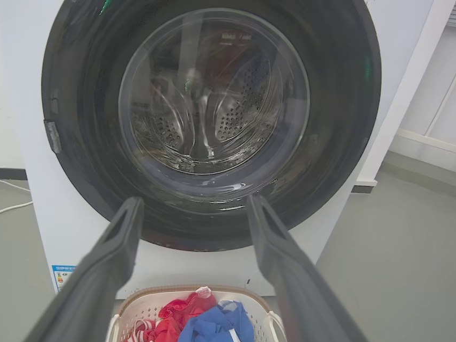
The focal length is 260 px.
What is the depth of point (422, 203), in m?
1.312
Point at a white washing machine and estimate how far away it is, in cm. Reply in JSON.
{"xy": [196, 103], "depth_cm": 45.0}
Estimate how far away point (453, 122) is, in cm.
151.6
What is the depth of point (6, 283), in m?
0.666
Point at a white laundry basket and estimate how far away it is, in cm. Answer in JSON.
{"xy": [143, 304], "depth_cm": 52.5}
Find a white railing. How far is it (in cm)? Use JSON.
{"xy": [425, 138], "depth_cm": 159.6}
